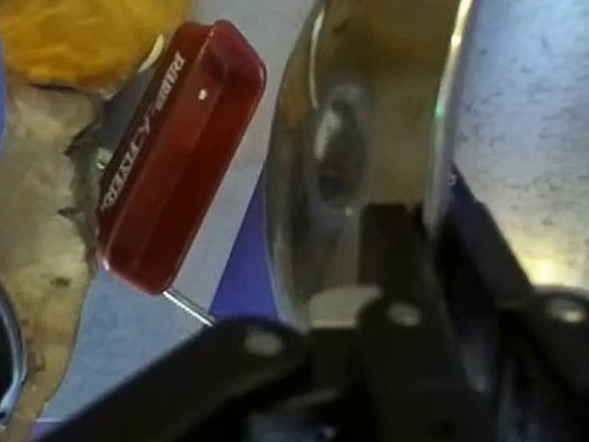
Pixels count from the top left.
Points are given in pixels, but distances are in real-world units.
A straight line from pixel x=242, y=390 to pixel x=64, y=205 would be 23 cm long.
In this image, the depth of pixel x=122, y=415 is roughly 11 cm.
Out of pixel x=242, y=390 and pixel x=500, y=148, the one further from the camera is pixel x=500, y=148.
